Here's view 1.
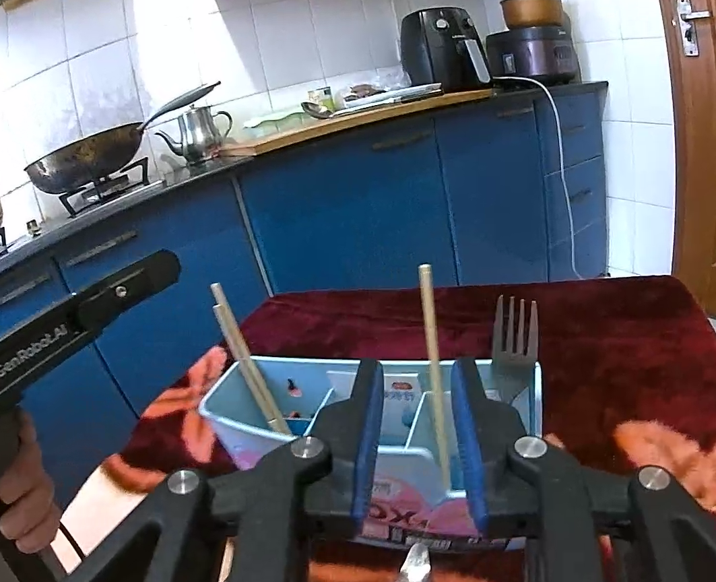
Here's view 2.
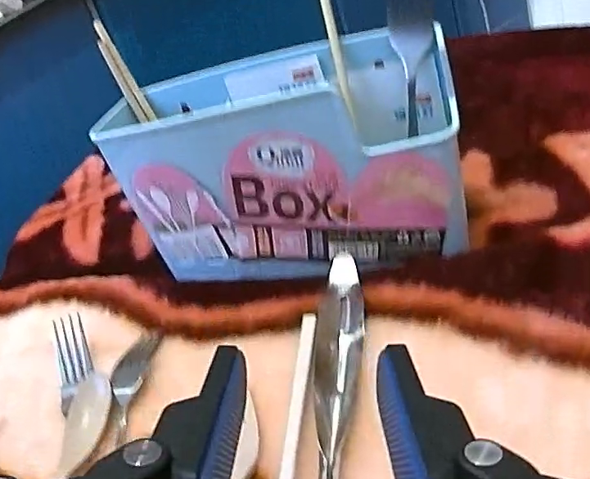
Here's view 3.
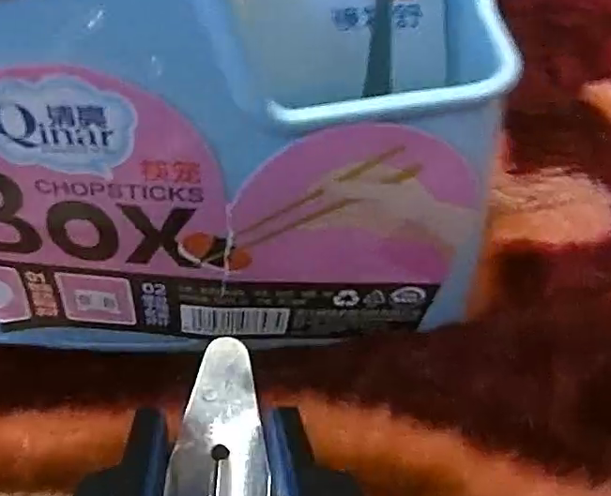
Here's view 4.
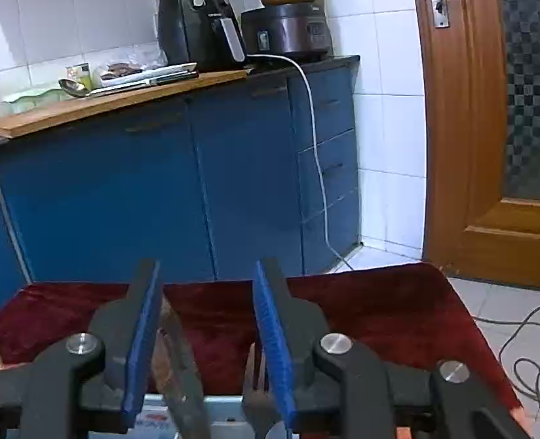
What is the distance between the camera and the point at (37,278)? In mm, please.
Relative to the camera, the point at (37,278) sits at a depth of 699 millimeters.
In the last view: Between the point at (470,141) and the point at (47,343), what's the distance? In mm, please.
Measured in 3D, the distance from the point at (470,141) to the point at (47,343) is 1243 millimeters.
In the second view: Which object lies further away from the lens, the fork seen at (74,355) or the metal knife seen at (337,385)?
Between the fork seen at (74,355) and the metal knife seen at (337,385), the object deeper in the scene is the fork.
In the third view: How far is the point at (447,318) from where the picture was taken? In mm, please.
The picture puts the point at (447,318) at a depth of 146 millimeters.
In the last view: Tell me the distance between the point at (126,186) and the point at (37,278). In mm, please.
Between the point at (126,186) and the point at (37,278), the distance is 272 millimeters.
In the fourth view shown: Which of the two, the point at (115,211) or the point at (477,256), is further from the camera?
Of the point at (115,211) and the point at (477,256), the one sitting further away is the point at (477,256).
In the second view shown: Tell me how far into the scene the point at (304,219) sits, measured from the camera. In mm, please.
The camera sees the point at (304,219) at a depth of 256 millimeters.
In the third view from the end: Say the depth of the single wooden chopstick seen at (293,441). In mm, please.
The camera depth at the single wooden chopstick seen at (293,441) is 194 millimeters.
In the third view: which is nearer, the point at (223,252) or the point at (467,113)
Looking at the point at (223,252) and the point at (467,113), what sits nearer the lens is the point at (467,113).
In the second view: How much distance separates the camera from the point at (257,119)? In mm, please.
From the lens, the point at (257,119) is about 222 millimeters away.
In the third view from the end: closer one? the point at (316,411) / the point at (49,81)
Of the point at (316,411) and the point at (49,81), the one in front from the camera's view is the point at (316,411).
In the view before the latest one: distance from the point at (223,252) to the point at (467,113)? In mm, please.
The point at (467,113) lies at a distance from the point at (223,252) of about 56 millimeters.
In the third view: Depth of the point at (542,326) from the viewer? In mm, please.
Measured from the camera, the point at (542,326) is 138 millimeters away.
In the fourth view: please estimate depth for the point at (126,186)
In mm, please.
Seen from the camera, the point at (126,186) lies at a depth of 813 millimeters.
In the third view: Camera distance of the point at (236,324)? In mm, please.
The z-distance from the camera to the point at (236,324) is 138 millimeters.
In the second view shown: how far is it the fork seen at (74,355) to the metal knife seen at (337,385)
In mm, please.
The real-world distance between the fork seen at (74,355) and the metal knife seen at (337,385) is approximately 167 millimeters.
